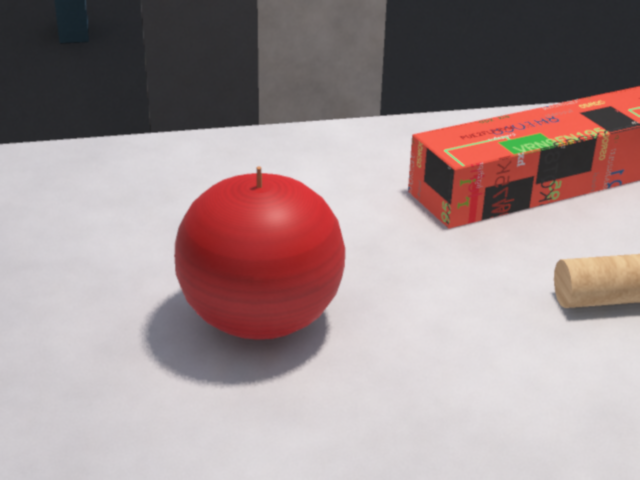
Query: Could you estimate how far pixel 466,149 is from the camera? Round it.
Result: 0.59 m
Query: Could you estimate how far pixel 376,105 is from the camera? Round it.
Result: 2.30 m
Query: Could you estimate how far pixel 399,113 is from the camera? Round it.
Result: 2.60 m
Query: Could you estimate how far pixel 345,27 is from the camera? Round it.
Result: 2.18 m
Query: Could you estimate how far pixel 588,419 is from the camera? Round it.
Result: 0.46 m
Query: Could you estimate how far pixel 249,257 is from the camera? Round it.
Result: 0.46 m
Query: Please estimate how far pixel 466,149 lies from pixel 493,142. Round it.
Result: 0.02 m
Query: depth from camera for pixel 493,142
Round it.
Result: 0.60 m
